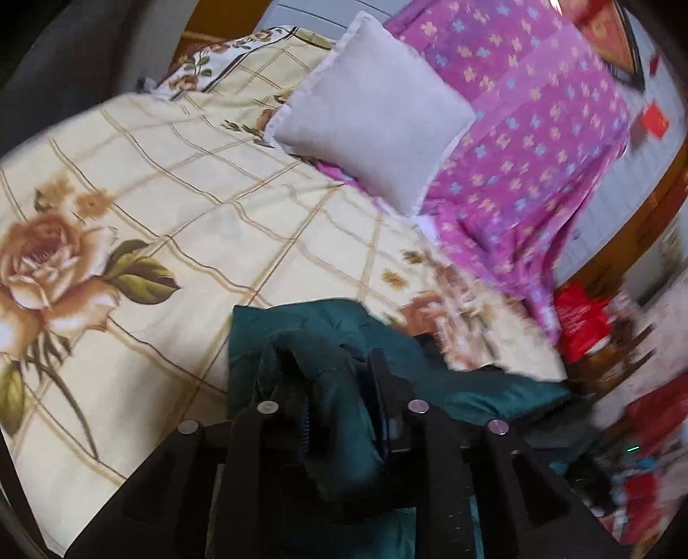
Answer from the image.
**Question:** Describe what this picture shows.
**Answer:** A black gripper is at a dark green padded piece of fabric on a bed with a cream, rose-patterned sheet, with a white pillow and a purple flowered cloth behind it.

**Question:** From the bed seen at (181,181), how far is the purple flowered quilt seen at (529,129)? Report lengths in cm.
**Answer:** 88.8

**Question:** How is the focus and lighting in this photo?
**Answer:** Slightly soft and blurry, with dim, uneven indoor light.

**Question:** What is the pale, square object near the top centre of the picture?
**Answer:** It is a white pillow.

